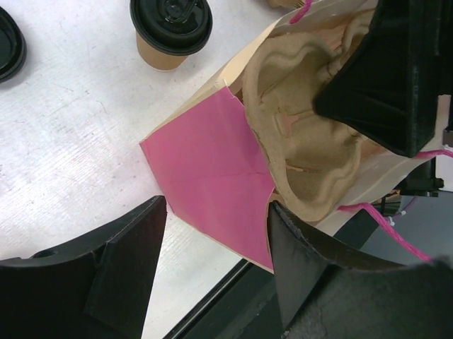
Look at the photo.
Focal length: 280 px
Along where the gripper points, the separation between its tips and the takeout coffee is 8.4 inches.
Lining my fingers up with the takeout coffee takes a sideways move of 2.1 inches to the left.
